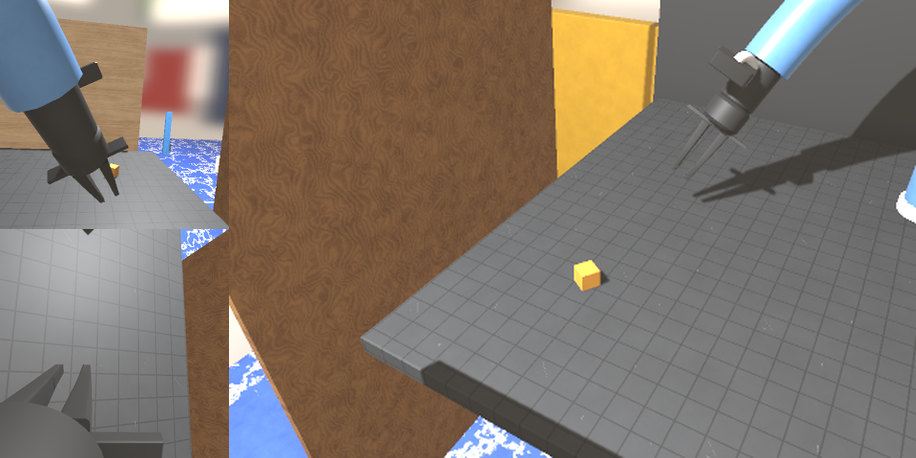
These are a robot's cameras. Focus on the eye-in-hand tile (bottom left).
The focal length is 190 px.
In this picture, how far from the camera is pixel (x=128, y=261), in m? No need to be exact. That's 0.31 m.
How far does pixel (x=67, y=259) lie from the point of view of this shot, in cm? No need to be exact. Close to 26 cm.
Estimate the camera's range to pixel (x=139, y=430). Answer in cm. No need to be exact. Somewhere near 28 cm.
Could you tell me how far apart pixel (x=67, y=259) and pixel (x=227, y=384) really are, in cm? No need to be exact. I'd say 58 cm.
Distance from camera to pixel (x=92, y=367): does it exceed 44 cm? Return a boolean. False
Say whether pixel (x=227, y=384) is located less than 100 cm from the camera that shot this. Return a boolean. True
